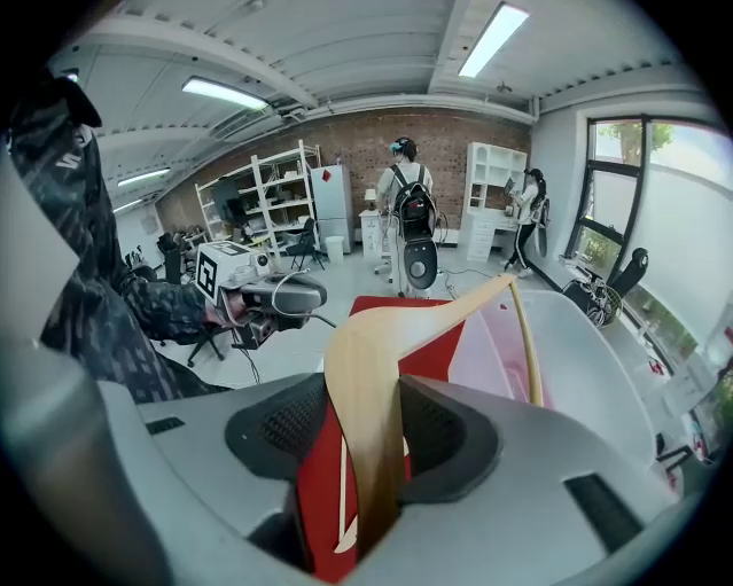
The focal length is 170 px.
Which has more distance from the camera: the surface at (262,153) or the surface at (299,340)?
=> The surface at (262,153).
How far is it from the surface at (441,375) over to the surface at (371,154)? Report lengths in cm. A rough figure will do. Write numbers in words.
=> Three hundred eighty centimetres.
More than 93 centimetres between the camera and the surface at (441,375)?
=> Nope.
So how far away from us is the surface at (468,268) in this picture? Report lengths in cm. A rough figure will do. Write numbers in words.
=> Two hundred seventy-three centimetres.
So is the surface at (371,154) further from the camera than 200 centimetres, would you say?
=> Yep.
